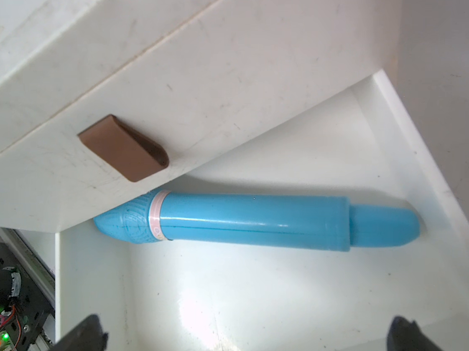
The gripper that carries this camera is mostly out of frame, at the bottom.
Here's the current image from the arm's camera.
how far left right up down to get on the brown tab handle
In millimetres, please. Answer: Translate 54 millimetres left and 41 millimetres up.
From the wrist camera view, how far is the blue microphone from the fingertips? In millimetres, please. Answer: About 92 millimetres straight-line.
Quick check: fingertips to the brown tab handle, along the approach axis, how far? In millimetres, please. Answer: That'd be 55 millimetres.
